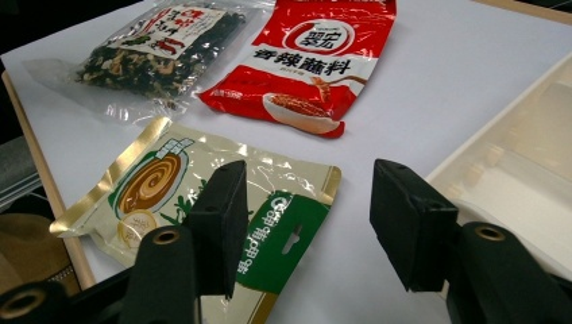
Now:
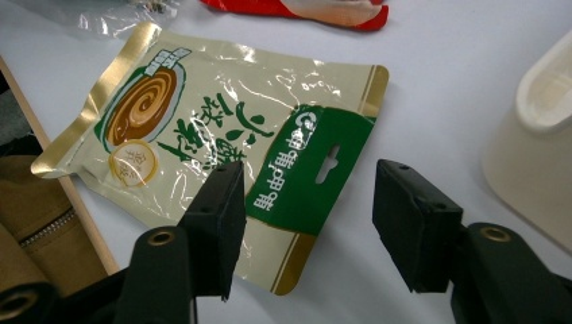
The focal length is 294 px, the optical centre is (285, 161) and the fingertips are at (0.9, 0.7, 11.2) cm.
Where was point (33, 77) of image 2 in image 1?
[58, 150]
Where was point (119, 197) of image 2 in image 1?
[121, 257]
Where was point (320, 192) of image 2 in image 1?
[284, 261]
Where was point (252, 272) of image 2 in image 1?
[227, 323]
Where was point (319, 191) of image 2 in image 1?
[283, 260]
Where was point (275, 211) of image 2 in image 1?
[249, 274]
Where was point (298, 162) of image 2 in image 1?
[270, 236]
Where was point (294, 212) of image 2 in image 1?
[263, 276]
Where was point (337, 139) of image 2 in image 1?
[301, 220]
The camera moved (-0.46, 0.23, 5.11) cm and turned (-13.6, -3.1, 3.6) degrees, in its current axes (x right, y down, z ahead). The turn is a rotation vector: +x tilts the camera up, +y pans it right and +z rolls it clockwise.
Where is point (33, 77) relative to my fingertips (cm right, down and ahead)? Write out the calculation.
Same point in image 1: (58, 150)
Lens distortion: small
Without the rotation = (58, 150) rotated by (13.6, 3.1, -3.6) degrees = (73, 94)
Disparity in x = 73 - 33 = 40 px
Pixels from centre = 73 - 285 = -212 px
Depth = (focal length · move right - pixels from centre · move ahead) / disparity = (294 · (-0.46) - (-212) · 5.11) / 40 = (-135.24 - (-1083.32)) / 40 = 948.08 / 40 = 23.7 cm
Right of the camera ≈ -20.6 cm
Down from the camera ≈ -6.8 cm
Offset = (right, down, depth) - fingertips = (-20.6, -6.8, 23.7) - (0.9, 0.7, 11.2) = (-21.5, -7.5, 12.5) cm
Between the fingers? no
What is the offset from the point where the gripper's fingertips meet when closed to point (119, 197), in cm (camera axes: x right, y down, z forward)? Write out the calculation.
Same point in image 1: (121, 257)
Lens distortion: small
Without the rotation = (121, 257) rotated by (13.6, 3.1, -3.6) degrees = (152, 191)
Disparity in x = 152 - 119 = 33 px
Pixels from centre = 152 - 285 = -133 px
Depth = (focal length · move right - pixels from centre · move ahead) / disparity = (294 · (-0.46) - (-133) · 5.11) / 33 = (-135.24 - (-679.63)) / 33 = 544.39 / 33 = 16.5 cm
Right of the camera = (x - centre x) · depth / focal length = (119 - 285) · 16.5 / 294 = -9.3 cm
Down from the camera = (y - centre y) · depth / focal length = (197 - 161) · 16.5 / 294 = 2.0 cm
Offset = (right, down, depth) - fingertips = (-9.3, 2.0, 16.5) - (0.9, 0.7, 11.2) = (-10.2, 1.3, 5.3) cm
Between the fingers? no
